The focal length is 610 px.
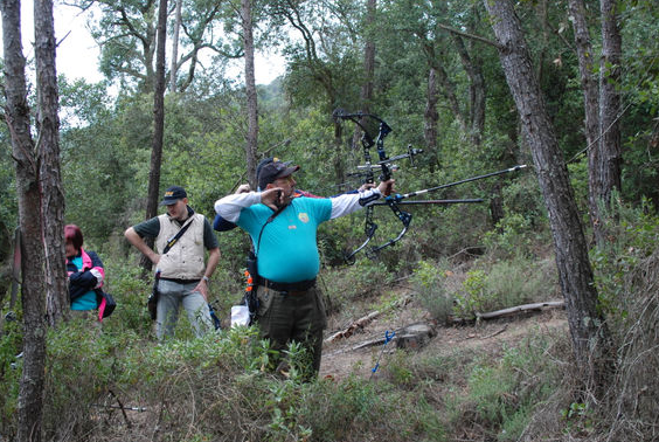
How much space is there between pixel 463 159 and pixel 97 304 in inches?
380

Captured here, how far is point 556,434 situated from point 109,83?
3395cm

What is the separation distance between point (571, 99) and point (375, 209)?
689 cm

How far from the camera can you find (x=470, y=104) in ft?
56.6

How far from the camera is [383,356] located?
6.86 meters

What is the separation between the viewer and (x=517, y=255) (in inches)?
395

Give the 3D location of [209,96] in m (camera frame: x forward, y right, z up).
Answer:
(30.10, -5.94, 6.18)

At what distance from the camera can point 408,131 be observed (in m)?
19.6

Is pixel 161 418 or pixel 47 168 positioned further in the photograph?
pixel 47 168

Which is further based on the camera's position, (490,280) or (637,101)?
(490,280)

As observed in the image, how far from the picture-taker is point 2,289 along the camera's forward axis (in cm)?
897

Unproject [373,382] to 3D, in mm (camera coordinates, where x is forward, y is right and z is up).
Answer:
(5531, 400, -1477)

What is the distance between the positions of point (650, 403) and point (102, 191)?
2335cm

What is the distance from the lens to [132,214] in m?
21.4

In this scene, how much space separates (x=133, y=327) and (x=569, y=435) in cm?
640

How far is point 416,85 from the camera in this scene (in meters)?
23.5

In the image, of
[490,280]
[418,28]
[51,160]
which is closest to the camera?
[51,160]

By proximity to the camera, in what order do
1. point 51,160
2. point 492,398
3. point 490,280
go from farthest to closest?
point 490,280, point 51,160, point 492,398

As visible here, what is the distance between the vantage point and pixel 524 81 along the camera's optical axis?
14.5 feet

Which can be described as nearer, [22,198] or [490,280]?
[22,198]

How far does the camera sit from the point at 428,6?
49.8ft

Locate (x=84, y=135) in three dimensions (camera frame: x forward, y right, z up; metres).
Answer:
(21.92, -8.84, 3.10)

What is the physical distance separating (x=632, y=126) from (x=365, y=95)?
8671mm
